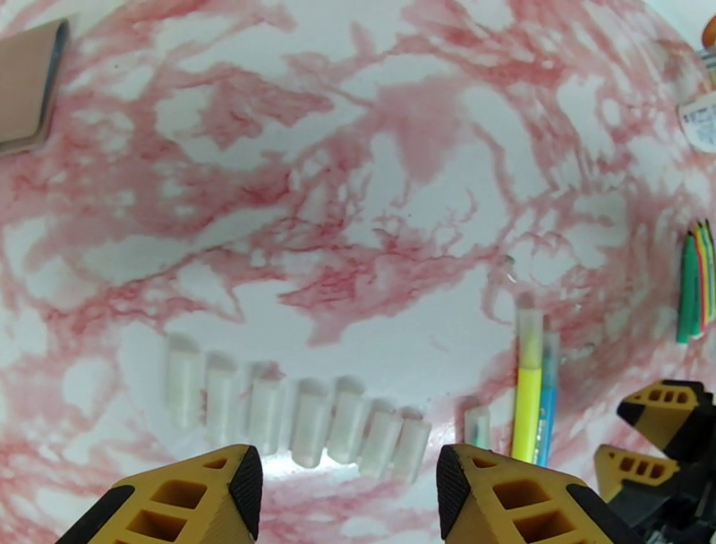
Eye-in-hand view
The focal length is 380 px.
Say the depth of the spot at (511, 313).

209 mm

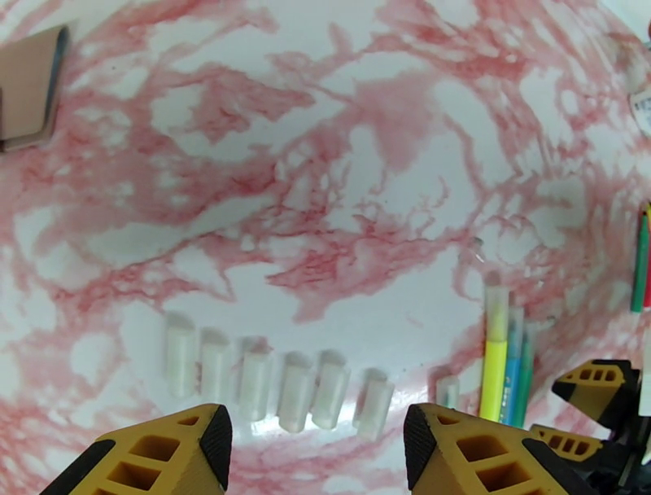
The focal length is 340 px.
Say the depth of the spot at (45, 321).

148 mm

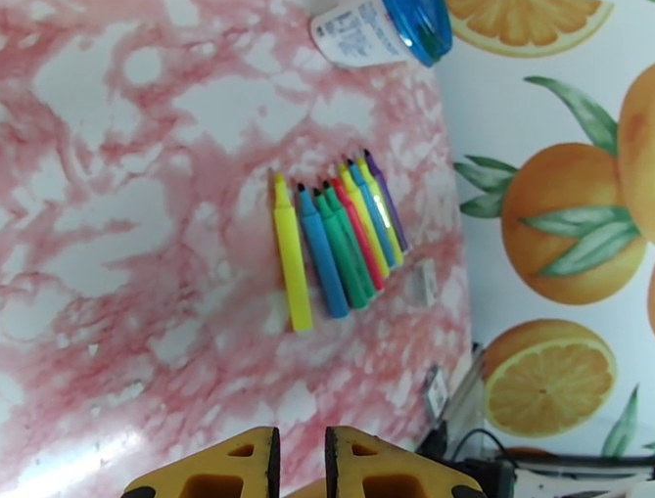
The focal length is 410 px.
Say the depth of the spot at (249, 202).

289 mm

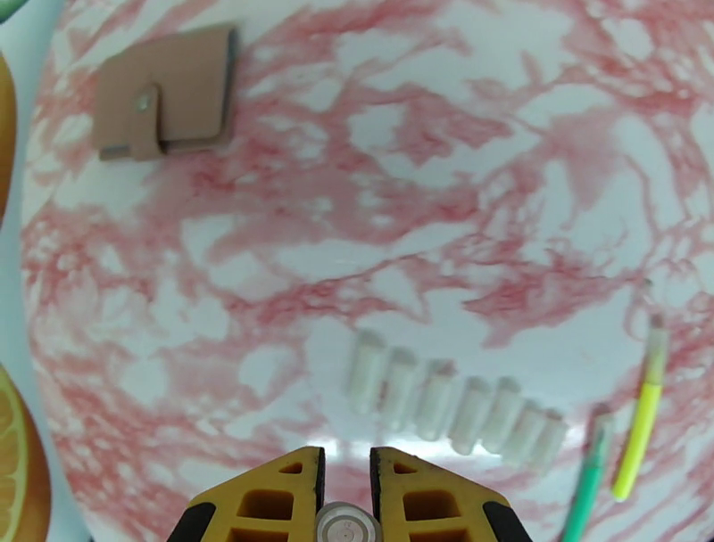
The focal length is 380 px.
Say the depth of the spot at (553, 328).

188 mm

